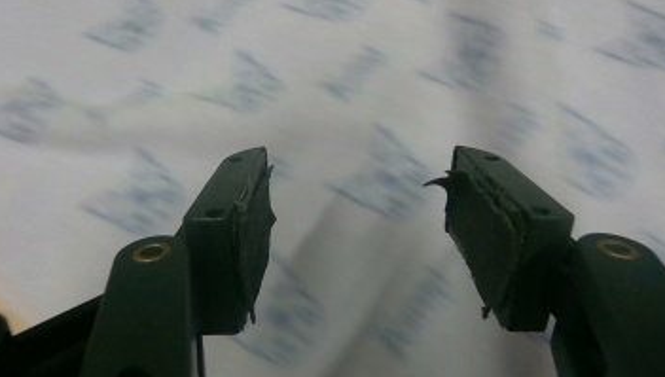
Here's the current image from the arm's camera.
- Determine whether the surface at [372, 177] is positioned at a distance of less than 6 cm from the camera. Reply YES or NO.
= NO
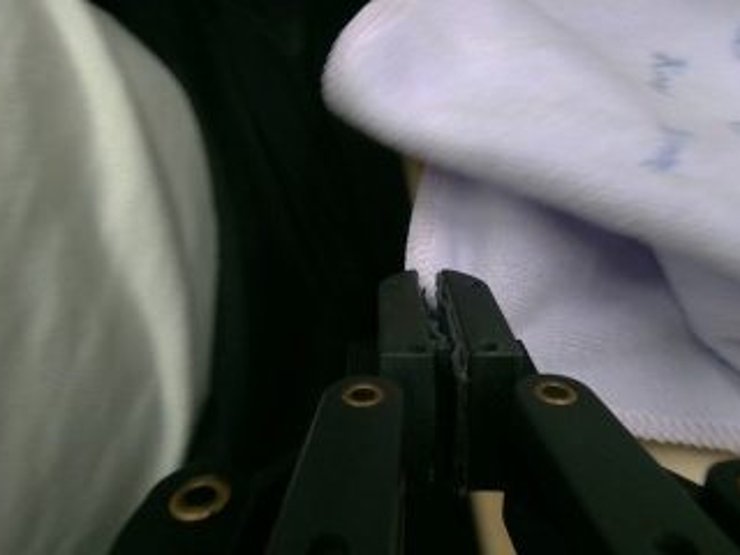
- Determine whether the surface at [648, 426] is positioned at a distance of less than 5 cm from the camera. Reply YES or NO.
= NO
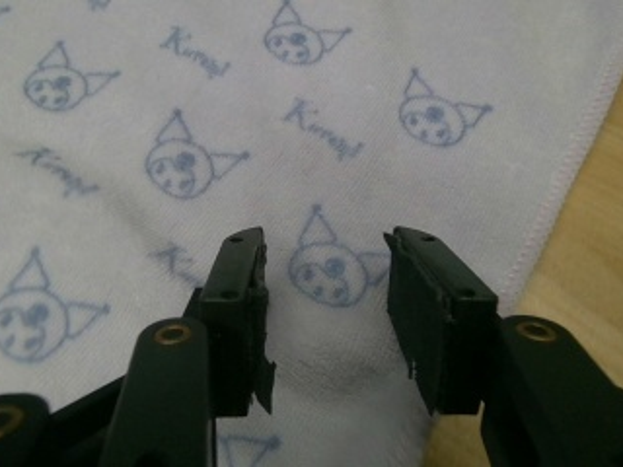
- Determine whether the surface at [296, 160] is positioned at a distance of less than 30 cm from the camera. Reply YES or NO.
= YES
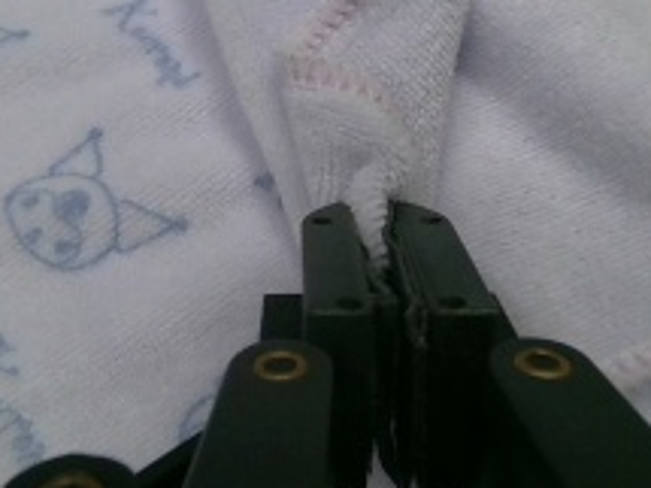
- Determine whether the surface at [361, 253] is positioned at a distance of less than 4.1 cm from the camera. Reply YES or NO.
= NO
